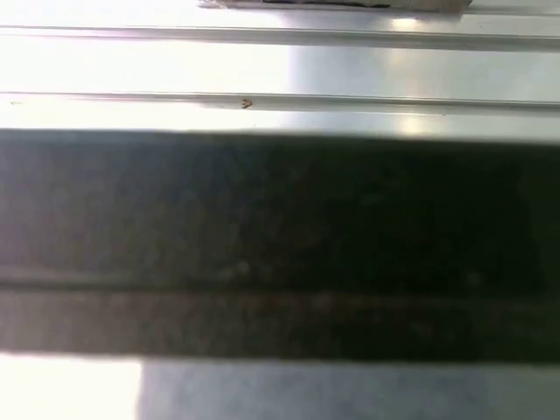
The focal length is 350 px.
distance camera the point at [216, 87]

0.202 meters

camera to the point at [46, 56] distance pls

0.201 meters

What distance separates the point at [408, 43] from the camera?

0.205 meters

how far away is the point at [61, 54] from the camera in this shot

0.201 meters

